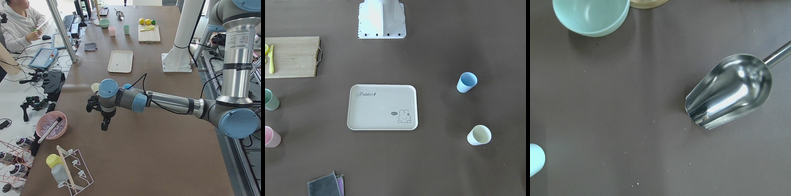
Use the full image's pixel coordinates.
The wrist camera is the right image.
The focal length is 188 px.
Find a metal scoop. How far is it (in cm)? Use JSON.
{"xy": [730, 92], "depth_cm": 31.9}
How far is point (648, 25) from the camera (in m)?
0.367
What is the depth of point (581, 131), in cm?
35.8
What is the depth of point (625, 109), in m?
0.356
